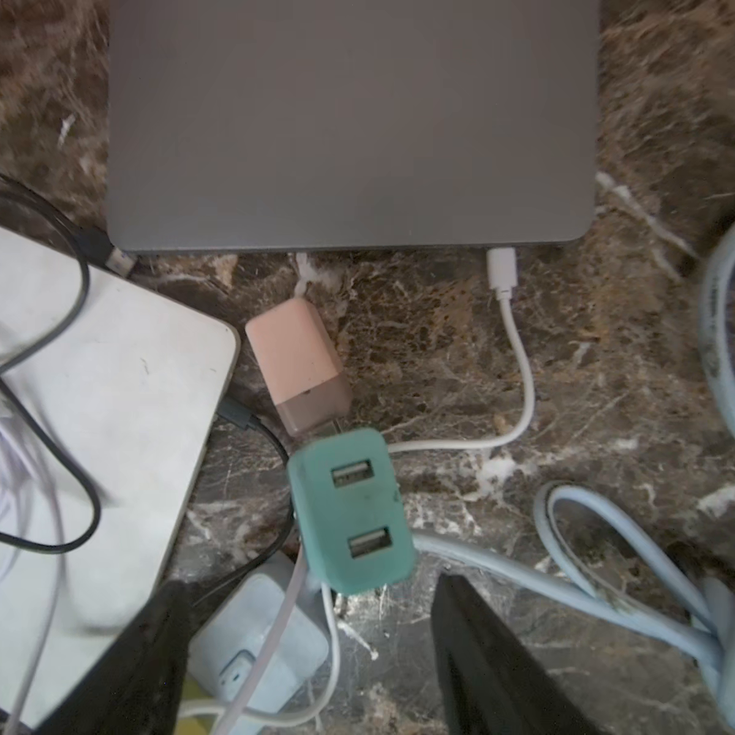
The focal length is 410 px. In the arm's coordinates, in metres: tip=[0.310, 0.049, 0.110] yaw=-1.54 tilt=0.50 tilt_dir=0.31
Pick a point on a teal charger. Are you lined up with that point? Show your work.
Teal charger: at (350, 511)
Where the gripper would land: (337, 521)
Error right in the image ≈ 0.004 m
Error up in the image ≈ 0.003 m
Image right, in the arm's axes = (cos(yaw), sin(yaw)) = (cos(-1.54), sin(-1.54)) = (0.031, -1.000)
Image up, in the arm's axes = (-sin(yaw), cos(yaw)) = (1.000, 0.031)
Move = error right × image right + error up × image up = 0.004 × (0.031, -1.000) + 0.003 × (1.000, 0.031) = (0.003, -0.004) m
Target = tip + move = (0.310, 0.049) + (0.003, -0.004) = (0.313, 0.045) m
Length of the move = √(0.003² + (-0.004)²) = 0.005 m
Lined up (within 0.02 m)? 0.005 < 0.02, so yes
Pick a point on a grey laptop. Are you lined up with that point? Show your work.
Grey laptop: at (313, 124)
Where the gripper would land: (337, 521)
Error right in the image ≈ -0.014 m
Error up in the image ≈ 0.151 m
Image right, in the arm's axes = (cos(yaw), sin(yaw)) = (cos(-1.54), sin(-1.54)) = (0.031, -1.000)
Image up, in the arm's axes = (-sin(yaw), cos(yaw)) = (1.000, 0.031)
Move = error right × image right + error up × image up = -0.014 × (0.031, -1.000) + 0.151 × (1.000, 0.031) = (0.151, 0.019) m
Target = tip + move = (0.310, 0.049) + (0.151, 0.019) = (0.461, 0.068) m
Length of the move = √(0.151² + 0.019²) = 0.152 m
Lined up (within 0.02 m)? 0.152 ≥ 0.02, so no
